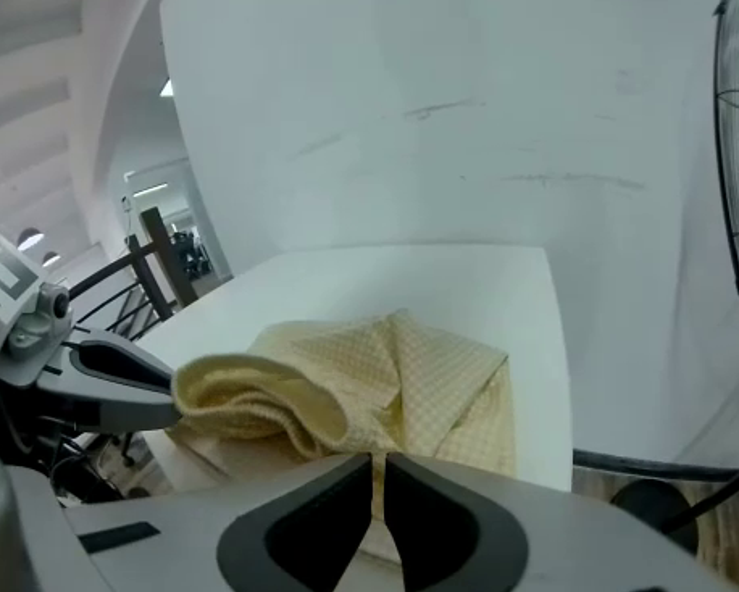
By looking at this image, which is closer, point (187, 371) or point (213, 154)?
point (187, 371)

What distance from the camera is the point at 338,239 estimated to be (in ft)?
2.287

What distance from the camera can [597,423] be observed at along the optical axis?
498 mm

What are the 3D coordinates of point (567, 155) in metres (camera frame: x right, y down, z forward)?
(0.350, -0.270, 0.347)

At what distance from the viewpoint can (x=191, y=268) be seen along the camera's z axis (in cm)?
386.7

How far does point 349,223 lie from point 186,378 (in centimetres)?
56.8

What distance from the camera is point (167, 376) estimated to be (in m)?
0.160

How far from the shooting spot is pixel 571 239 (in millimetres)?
399

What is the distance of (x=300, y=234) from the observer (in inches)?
30.01

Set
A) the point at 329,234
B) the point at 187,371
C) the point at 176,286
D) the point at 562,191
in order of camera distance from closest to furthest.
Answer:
the point at 187,371 → the point at 562,191 → the point at 329,234 → the point at 176,286

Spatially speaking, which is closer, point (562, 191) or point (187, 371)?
point (187, 371)

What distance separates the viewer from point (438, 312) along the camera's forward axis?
285 millimetres

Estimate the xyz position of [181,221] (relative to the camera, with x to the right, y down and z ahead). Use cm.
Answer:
(-321.5, -138.1, 364.1)

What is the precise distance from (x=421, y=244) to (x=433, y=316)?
339 mm

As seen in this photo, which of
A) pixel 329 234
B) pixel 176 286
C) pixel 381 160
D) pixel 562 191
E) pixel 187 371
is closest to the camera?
pixel 187 371

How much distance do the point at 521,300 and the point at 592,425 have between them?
665 millimetres

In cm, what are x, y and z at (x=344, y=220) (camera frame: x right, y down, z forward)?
(-6.8, -20.6, 65.8)

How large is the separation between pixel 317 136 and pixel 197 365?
2.042 feet

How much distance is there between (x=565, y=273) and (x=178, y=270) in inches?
97.44

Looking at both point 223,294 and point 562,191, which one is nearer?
point 562,191

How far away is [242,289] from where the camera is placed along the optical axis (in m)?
0.539

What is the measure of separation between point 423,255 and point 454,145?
0.235 m

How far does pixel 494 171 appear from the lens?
16.93 inches
